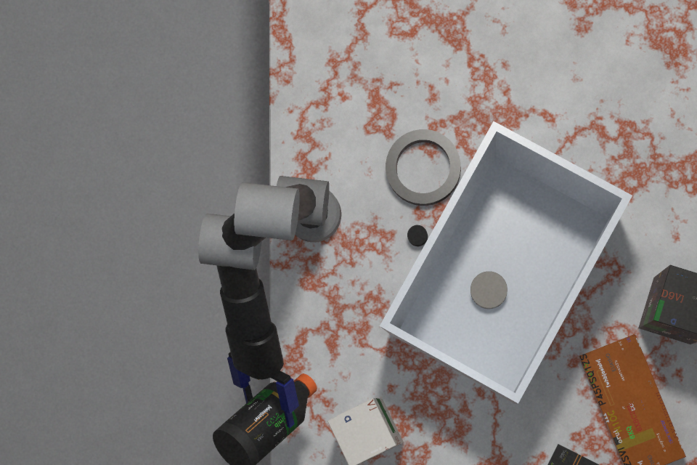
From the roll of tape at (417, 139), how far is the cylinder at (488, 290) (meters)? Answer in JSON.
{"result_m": 0.23}
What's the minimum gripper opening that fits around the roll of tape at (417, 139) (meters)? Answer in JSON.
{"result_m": 0.10}
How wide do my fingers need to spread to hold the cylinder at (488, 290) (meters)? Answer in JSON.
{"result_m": 0.05}
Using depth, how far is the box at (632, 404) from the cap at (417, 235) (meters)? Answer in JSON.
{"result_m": 0.37}
